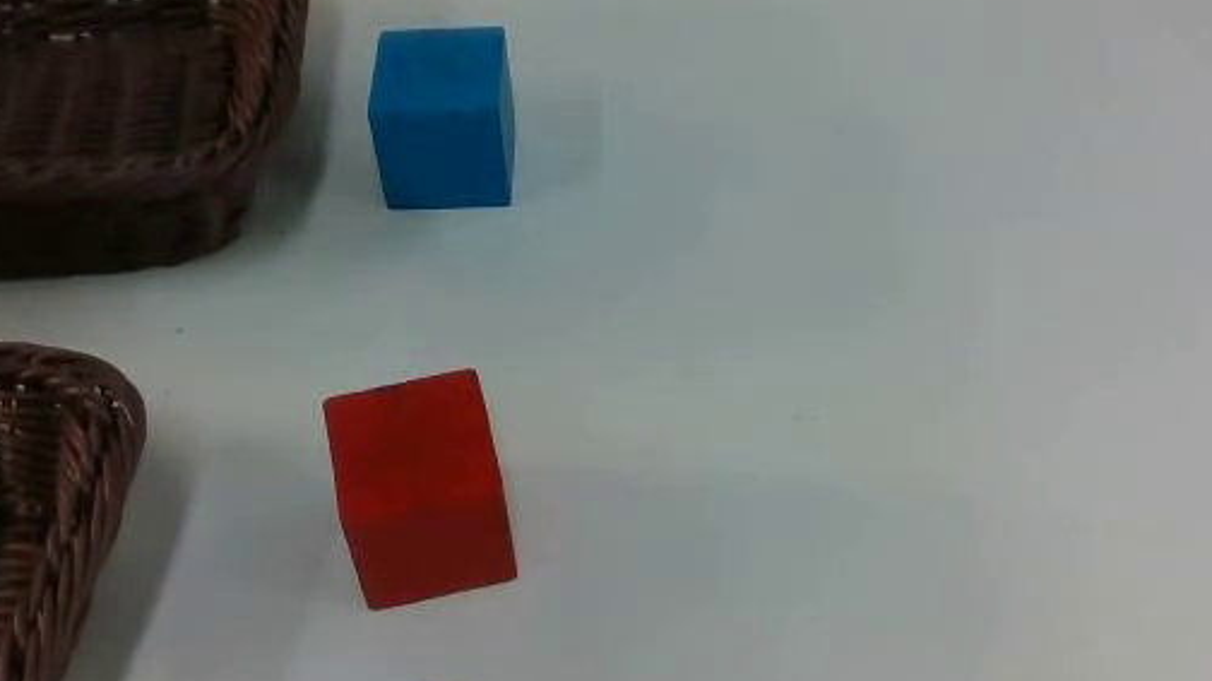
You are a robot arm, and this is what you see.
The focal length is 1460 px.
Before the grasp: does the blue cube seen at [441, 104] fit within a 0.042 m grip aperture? nope
